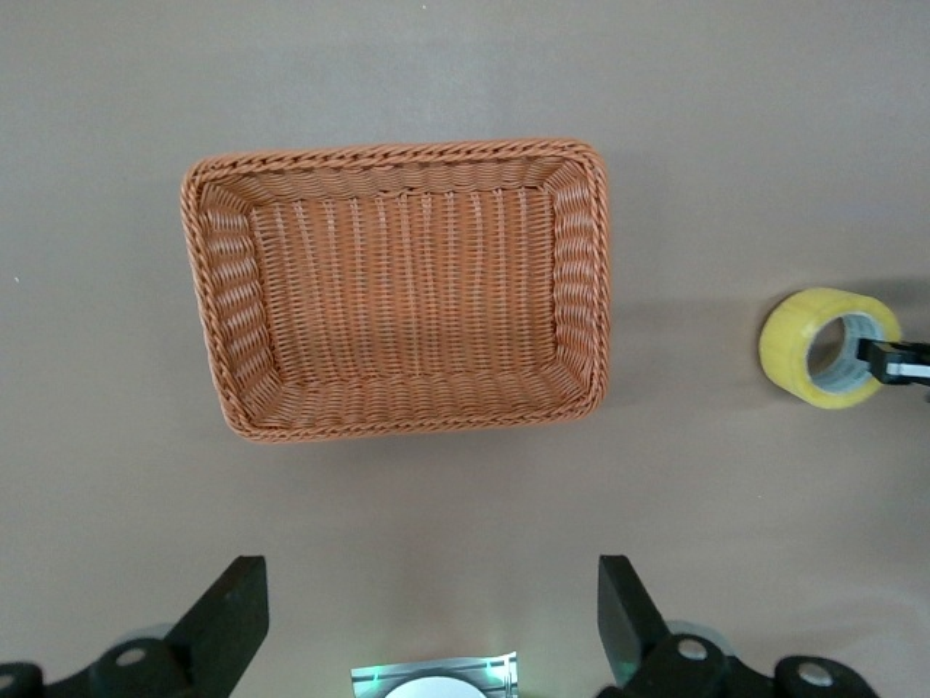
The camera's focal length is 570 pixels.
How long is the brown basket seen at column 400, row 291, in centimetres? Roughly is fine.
It comes to about 34 centimetres.
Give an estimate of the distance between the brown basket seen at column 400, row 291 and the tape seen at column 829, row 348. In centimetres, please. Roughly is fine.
It comes to 45 centimetres.
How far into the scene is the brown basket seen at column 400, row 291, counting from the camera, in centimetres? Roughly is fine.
53 centimetres from the camera.
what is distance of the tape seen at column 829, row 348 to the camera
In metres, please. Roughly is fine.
The camera is 0.58 metres from the tape seen at column 829, row 348.
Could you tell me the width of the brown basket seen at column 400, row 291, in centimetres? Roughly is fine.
24 centimetres
